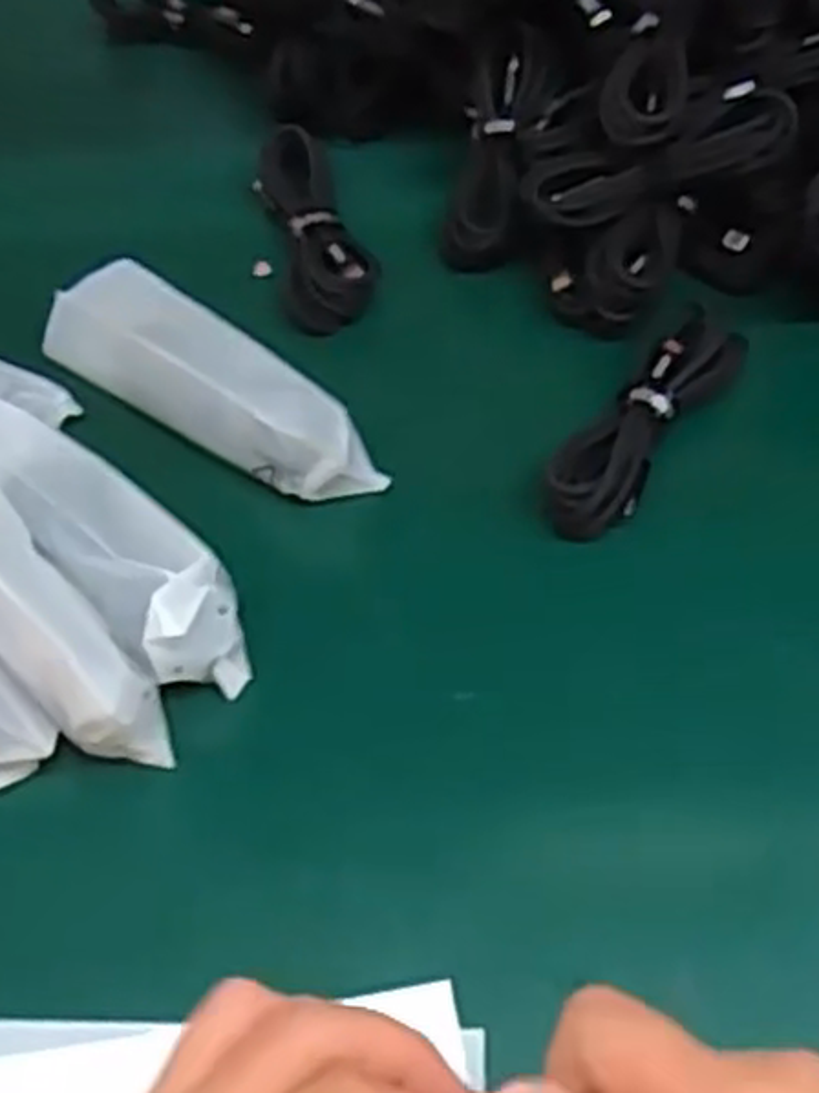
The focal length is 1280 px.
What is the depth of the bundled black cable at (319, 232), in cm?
56.4
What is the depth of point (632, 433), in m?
0.47
